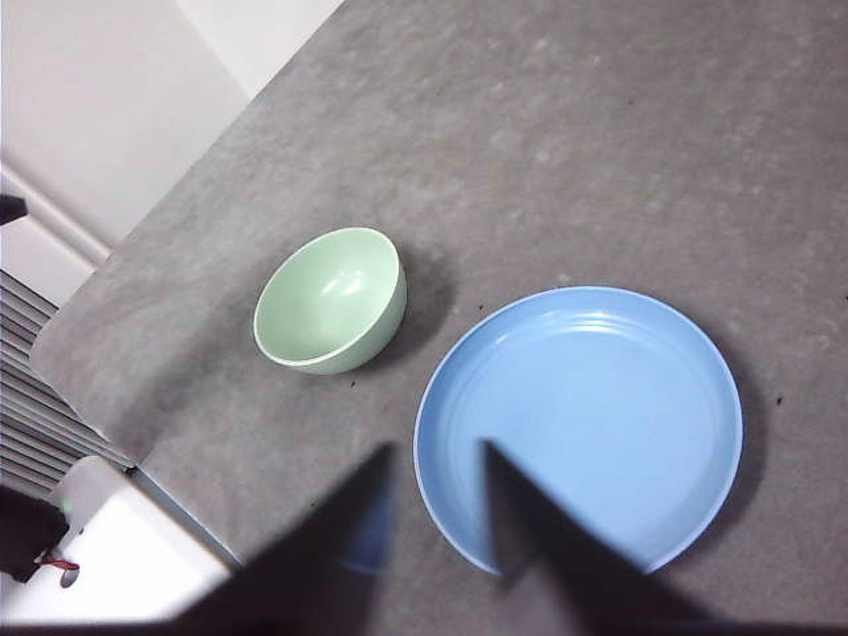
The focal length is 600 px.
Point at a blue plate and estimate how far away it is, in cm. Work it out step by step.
Position in the image: (596, 384)
Endpoints: (415, 429), (741, 429)
Apparent size = 741 − 415 = 326 px
True size ≈ 19.4 cm
Depth = focal length × true size ÷ apparent size = 600 × 19.4 ÷ 326 = 35.7 cm
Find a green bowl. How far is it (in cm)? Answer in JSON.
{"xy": [331, 308], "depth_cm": 54.0}
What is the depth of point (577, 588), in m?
0.071
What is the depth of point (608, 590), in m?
0.071
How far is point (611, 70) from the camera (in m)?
0.567
